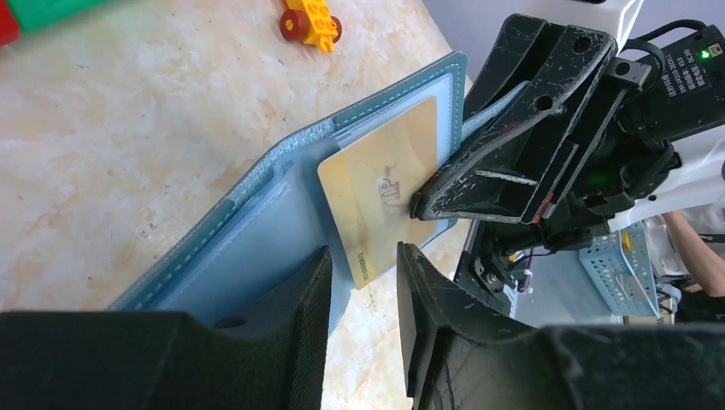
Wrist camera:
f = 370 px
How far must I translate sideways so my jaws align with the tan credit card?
Right 0.3 cm
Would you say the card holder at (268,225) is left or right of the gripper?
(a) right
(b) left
(b) left
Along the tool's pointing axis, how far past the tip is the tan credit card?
1.6 cm
